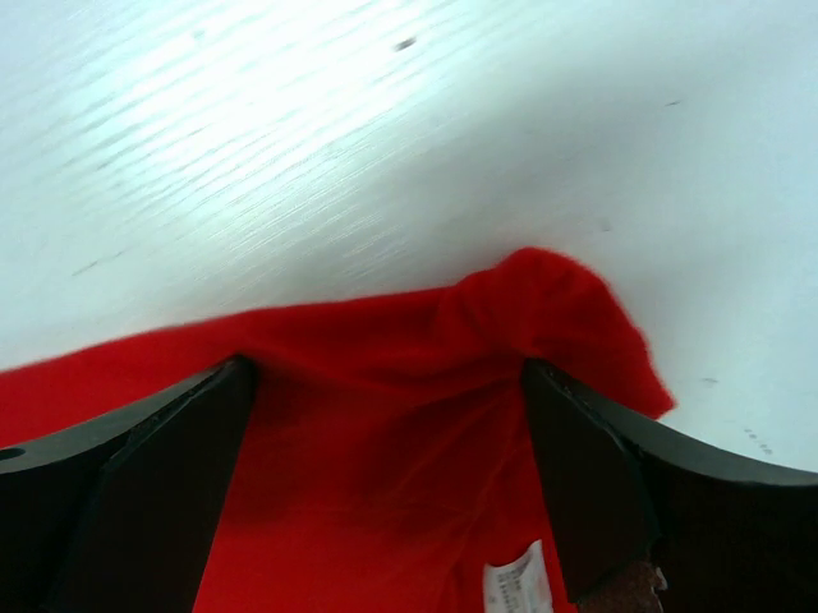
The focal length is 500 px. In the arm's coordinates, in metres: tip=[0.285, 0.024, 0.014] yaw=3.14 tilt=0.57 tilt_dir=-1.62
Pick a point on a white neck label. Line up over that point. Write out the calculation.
White neck label: pixel (518, 581)
Spot straight below the gripper: (388, 369)
Offset right in the picture ≈ 0.044 m
Offset up in the picture ≈ -0.078 m
Picture right, in the arm's axes = (cos(yaw), sin(yaw)) = (cos(3.14), sin(3.14)) = (-1.000, 0.002)
Picture up, in the arm's axes = (-sin(yaw), cos(yaw)) = (-0.002, -1.000)
Move = offset right × picture right + offset up × picture up = 0.044 × (-1.000, 0.002) + (-0.078) × (-0.002, -1.000) = (-0.044, 0.078) m
Goal = tip + move = (0.285, 0.024) + (-0.044, 0.078) = (0.241, 0.102) m
Distance to move = √((-0.044)² + 0.078²) = 0.090 m
Already lined up (within 0.02 m)? 0.090 ≥ 0.02, so no
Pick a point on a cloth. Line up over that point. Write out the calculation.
Cloth: pixel (422, 423)
Spot straight below the gripper: (388, 369)
Offset right in the picture ≈ 0.010 m
Offset up in the picture ≈ -0.019 m
Picture right, in the arm's axes = (cos(yaw), sin(yaw)) = (cos(3.14), sin(3.14)) = (-1.000, 0.002)
Picture up, in the arm's axes = (-sin(yaw), cos(yaw)) = (-0.002, -1.000)
Move = offset right × picture right + offset up × picture up = 0.010 × (-1.000, 0.002) + (-0.019) × (-0.002, -1.000) = (-0.010, 0.019) m
Goal = tip + move = (0.285, 0.024) + (-0.010, 0.019) = (0.275, 0.043) m
Distance to move = √((-0.010)² + 0.019²) = 0.021 m
Already lined up (within 0.02 m)? 0.021 ≥ 0.02, so no
